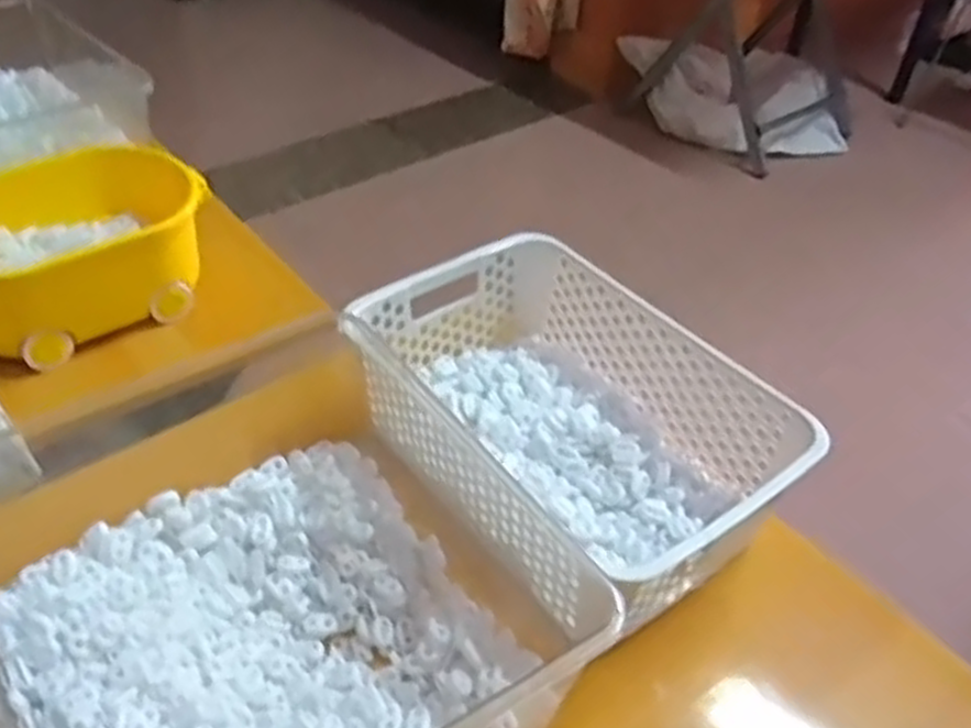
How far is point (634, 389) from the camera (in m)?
0.599
